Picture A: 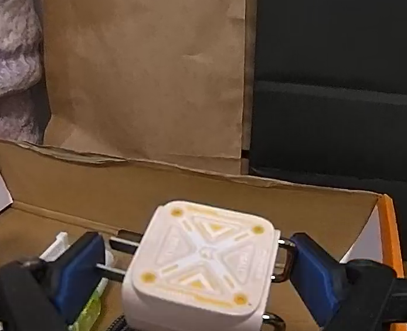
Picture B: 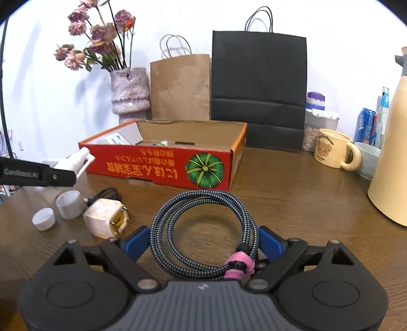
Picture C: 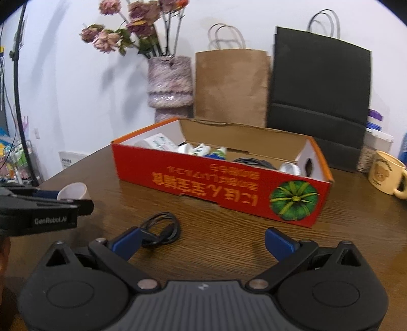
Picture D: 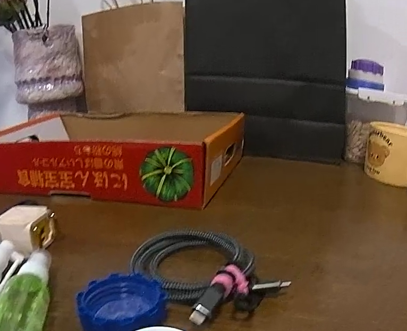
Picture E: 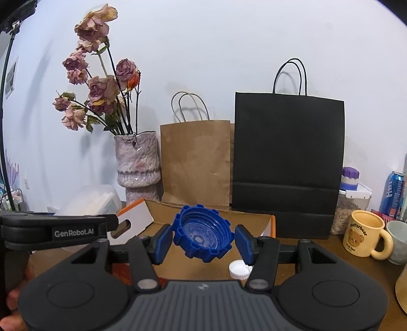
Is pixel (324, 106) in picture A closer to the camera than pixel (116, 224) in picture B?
no
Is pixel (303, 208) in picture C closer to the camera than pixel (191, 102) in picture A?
yes
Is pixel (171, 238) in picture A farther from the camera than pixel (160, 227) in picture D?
no
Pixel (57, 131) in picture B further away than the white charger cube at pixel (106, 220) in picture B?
yes
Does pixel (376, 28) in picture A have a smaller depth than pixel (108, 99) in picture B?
yes
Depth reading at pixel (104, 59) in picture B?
464mm
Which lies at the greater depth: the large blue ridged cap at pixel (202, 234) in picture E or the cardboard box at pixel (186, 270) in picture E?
the cardboard box
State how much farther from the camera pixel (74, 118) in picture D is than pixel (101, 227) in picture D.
310mm
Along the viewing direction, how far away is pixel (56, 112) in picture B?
745mm
